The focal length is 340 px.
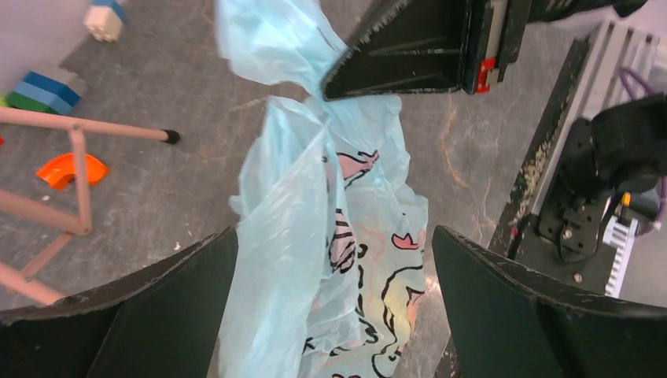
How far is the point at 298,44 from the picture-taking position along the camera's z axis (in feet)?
0.57

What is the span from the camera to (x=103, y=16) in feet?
1.74

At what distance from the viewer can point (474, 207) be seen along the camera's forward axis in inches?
17.94

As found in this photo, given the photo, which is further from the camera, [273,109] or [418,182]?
[418,182]

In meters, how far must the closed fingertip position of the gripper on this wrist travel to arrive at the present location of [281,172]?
0.06

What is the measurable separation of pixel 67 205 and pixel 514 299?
21.95 inches

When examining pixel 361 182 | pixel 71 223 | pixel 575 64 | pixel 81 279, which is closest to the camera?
pixel 361 182

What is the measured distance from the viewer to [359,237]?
0.960 ft

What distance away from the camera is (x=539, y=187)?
1.528 ft

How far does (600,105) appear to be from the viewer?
50.8cm

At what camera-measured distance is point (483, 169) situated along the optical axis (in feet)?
1.56

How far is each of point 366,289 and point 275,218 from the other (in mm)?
148

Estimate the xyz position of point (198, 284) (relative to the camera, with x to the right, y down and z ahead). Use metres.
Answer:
(-0.044, 0.029, 0.105)

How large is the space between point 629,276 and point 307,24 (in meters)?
0.49

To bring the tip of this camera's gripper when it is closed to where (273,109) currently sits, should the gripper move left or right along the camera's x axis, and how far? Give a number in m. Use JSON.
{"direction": "left", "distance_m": 0.037}

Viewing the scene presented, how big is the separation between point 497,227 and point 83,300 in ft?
1.51

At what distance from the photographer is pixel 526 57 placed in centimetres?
54.0

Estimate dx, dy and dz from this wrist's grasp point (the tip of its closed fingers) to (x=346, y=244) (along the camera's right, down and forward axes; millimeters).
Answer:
(7, 19, 87)

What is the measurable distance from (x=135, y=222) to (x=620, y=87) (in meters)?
0.73

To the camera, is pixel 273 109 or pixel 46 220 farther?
pixel 46 220

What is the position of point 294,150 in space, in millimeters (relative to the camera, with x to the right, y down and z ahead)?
(-26, -23, 199)

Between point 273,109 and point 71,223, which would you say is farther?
point 71,223

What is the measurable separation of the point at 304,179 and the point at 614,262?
0.45m

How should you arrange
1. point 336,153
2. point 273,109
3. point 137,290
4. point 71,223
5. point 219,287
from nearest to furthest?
point 137,290 → point 219,287 → point 273,109 → point 336,153 → point 71,223

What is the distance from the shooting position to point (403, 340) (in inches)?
13.35

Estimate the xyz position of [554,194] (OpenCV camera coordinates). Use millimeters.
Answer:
(289, 5, 453)

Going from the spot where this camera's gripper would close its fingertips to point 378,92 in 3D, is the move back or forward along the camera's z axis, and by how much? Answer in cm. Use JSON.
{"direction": "forward", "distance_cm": 5.2}
